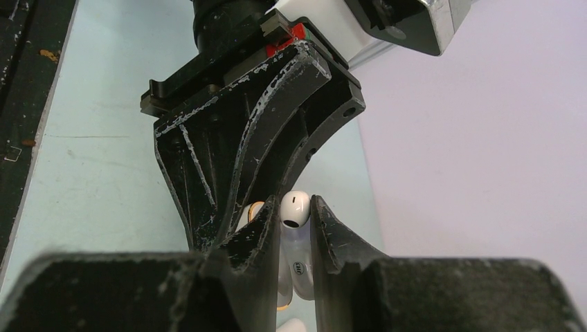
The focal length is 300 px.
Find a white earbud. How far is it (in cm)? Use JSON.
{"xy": [294, 209], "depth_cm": 13.5}
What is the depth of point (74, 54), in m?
0.32
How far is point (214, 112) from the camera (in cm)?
14.5
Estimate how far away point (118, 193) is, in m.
0.30
